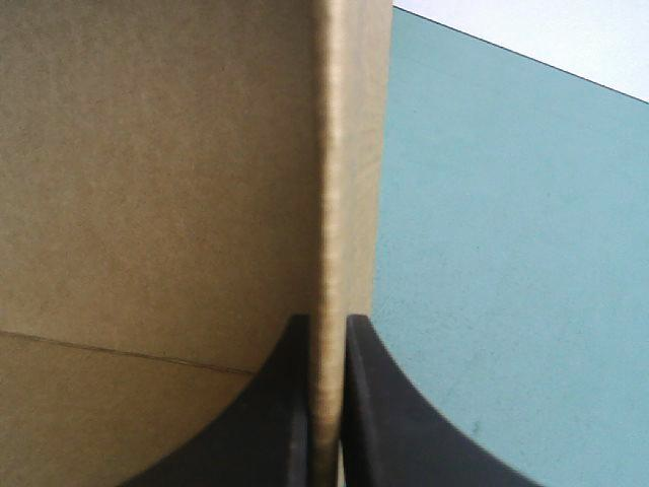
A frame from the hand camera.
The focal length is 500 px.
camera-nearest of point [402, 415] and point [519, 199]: Point [402, 415]
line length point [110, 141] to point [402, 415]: 135 millimetres
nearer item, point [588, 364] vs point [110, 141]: Point [110, 141]
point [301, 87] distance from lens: 158 millimetres
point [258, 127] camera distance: 163 millimetres
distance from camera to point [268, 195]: 167 millimetres
